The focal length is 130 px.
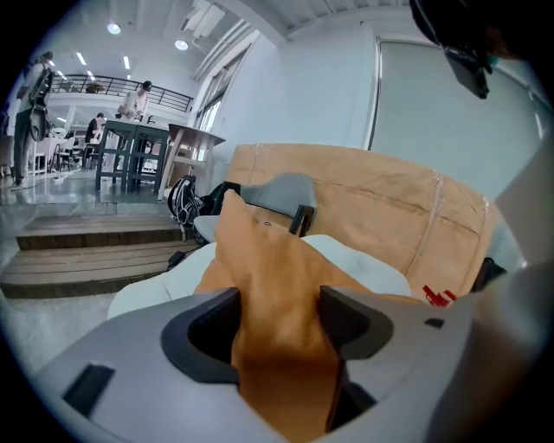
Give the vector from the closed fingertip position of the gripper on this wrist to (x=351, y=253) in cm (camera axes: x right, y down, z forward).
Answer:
(18.1, 2.8, 20.4)

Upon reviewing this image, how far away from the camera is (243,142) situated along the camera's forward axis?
1.238 meters

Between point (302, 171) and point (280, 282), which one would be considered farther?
point (302, 171)

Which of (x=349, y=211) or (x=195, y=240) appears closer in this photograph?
(x=349, y=211)

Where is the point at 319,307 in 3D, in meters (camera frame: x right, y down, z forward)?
(0.030, 0.064, 0.085)

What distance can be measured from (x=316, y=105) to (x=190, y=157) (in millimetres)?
2127

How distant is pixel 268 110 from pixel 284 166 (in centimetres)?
72.7

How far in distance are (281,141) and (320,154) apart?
1.308 ft

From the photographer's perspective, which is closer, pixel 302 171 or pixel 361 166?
pixel 361 166

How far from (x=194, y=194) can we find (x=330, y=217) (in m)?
1.011

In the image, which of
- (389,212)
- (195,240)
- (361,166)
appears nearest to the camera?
(389,212)

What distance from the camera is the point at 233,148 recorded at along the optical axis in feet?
4.464

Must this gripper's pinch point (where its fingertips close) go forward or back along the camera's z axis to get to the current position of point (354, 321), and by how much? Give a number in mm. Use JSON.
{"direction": "back", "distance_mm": 57}

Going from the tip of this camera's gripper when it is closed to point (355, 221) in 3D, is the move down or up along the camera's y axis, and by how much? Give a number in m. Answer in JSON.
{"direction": "up", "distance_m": 0.059}

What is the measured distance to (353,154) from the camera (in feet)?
1.964

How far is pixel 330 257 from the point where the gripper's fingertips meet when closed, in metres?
0.226

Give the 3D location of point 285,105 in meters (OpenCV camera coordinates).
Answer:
(0.051, -1.007, 0.907)

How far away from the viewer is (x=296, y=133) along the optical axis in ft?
2.796

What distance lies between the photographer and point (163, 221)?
0.838m

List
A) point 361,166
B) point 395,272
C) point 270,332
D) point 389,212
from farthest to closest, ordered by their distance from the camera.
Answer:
1. point 361,166
2. point 389,212
3. point 395,272
4. point 270,332

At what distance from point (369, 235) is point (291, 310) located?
663 mm

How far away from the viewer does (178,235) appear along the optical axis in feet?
2.754

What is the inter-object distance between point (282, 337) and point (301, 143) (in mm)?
950

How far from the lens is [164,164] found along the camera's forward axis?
1088 millimetres

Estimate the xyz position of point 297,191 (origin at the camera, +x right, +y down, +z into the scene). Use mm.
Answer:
(100, -169, 706)

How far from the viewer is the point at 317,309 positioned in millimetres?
84

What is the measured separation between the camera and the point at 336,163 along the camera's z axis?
0.657 metres
